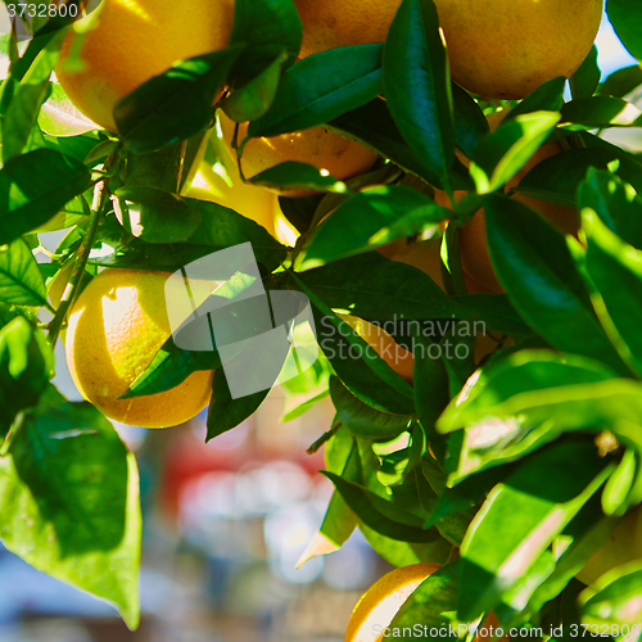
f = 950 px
- Looking at this photo, what's the depth of the ripe orange at x=129, y=348?
- Roughly 47.6 cm from the viewpoint.
- From the camera's point of view, which is nearer: the stem at x=80, y=260 or the glossy leaf at x=524, y=521?
- The glossy leaf is nearer the lens.
- check: width of the ripe orange at x=129, y=348 < 5 cm?
- no
- Judging by the image, how wide do you think the stem at x=80, y=260 is?
- The stem at x=80, y=260: about 0.5 cm.
